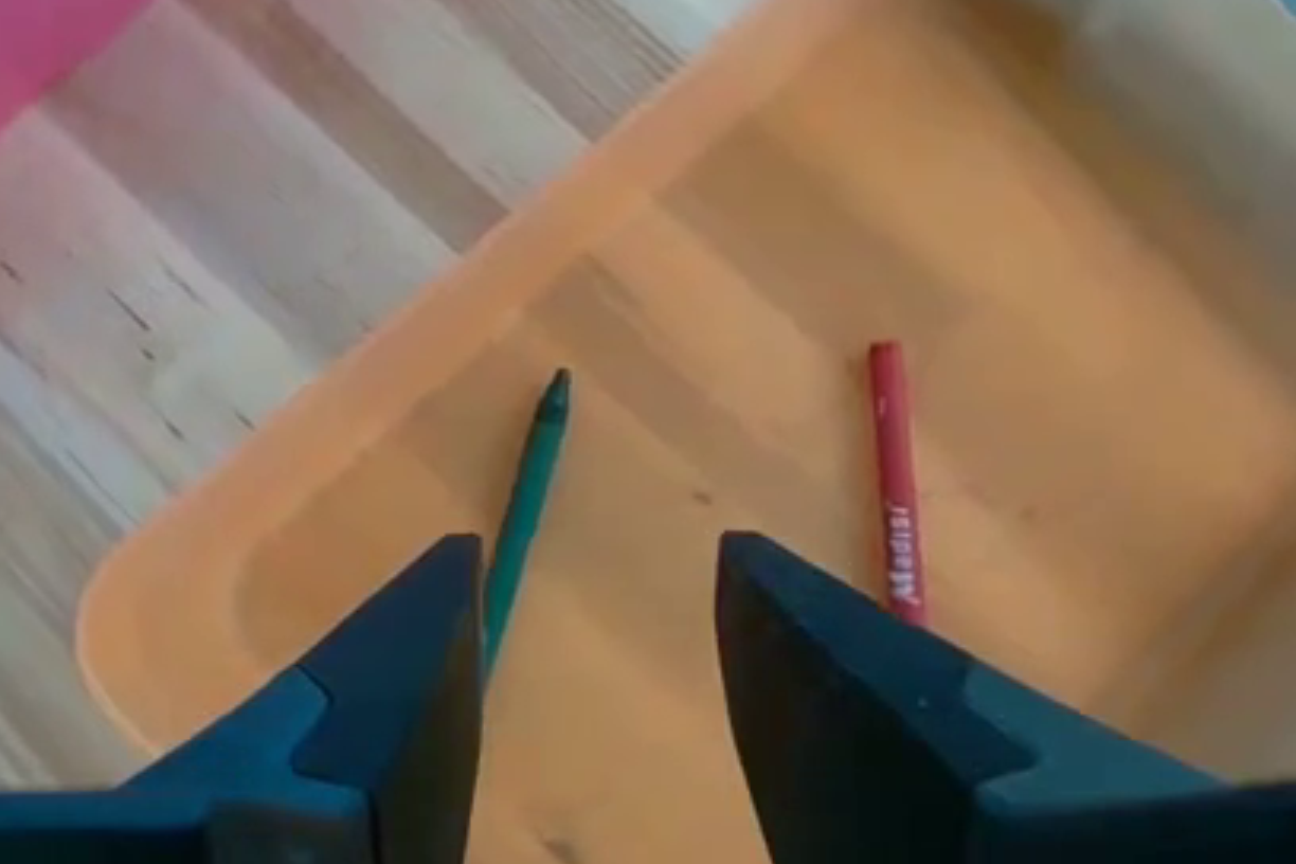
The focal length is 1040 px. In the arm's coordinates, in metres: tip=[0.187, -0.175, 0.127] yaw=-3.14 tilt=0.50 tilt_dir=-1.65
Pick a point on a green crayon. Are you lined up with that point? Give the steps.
Green crayon: at (528, 500)
Going straight down, the gripper lands at: (533, 562)
Gap right in the image ≈ -0.002 m
Gap up in the image ≈ 0.014 m
Image right, in the arm's axes = (cos(yaw), sin(yaw)) = (cos(-3.14), sin(-3.14)) = (-1.000, -0.002)
Image up, in the arm's axes = (-sin(yaw), cos(yaw)) = (0.002, -1.000)
Move = gap right × image right + gap up × image up = -0.002 × (-1.000, -0.002) + 0.014 × (0.002, -1.000) = (0.002, -0.014) m
Goal = tip + move = (0.187, -0.175) + (0.002, -0.014) = (0.189, -0.189) m
Length of the move = √(0.002² + (-0.014)²) = 0.014 m
Lined up (within 0.02 m)? 0.014 < 0.02, so yes
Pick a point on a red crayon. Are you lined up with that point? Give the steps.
Red crayon: at (897, 474)
Going straight down, the gripper lands at: (533, 562)
Gap right in the image ≈ 0.088 m
Gap up in the image ≈ 0.021 m
Image right, in the arm's axes = (cos(yaw), sin(yaw)) = (cos(-3.14), sin(-3.14)) = (-1.000, -0.002)
Image up, in the arm's axes = (-sin(yaw), cos(yaw)) = (0.002, -1.000)
Move = gap right × image right + gap up × image up = 0.088 × (-1.000, -0.002) + 0.021 × (0.002, -1.000) = (-0.088, -0.021) m
Goal = tip + move = (0.187, -0.175) + (-0.088, -0.021) = (0.099, -0.196) m
Length of the move = √((-0.088)² + (-0.021)²) = 0.090 m
Lined up (within 0.02 m)? 0.090 ≥ 0.02, so no
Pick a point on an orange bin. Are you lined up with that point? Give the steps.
Orange bin: at (1068, 204)
Going straight down, the gripper lands at: (533, 562)
Gap right in the image ≈ 0.137 m
Gap up in the image ≈ 0.091 m
Image right, in the arm's axes = (cos(yaw), sin(yaw)) = (cos(-3.14), sin(-3.14)) = (-1.000, -0.002)
Image up, in the arm's axes = (-sin(yaw), cos(yaw)) = (0.002, -1.000)
Move = gap right × image right + gap up × image up = 0.137 × (-1.000, -0.002) + 0.091 × (0.002, -1.000) = (-0.137, -0.091) m
Goal = tip + move = (0.187, -0.175) + (-0.137, -0.091) = (0.050, -0.266) m
Length of the move = √((-0.137)² + (-0.091)²) = 0.164 m
Lined up (within 0.02 m)? 0.164 ≥ 0.02, so no
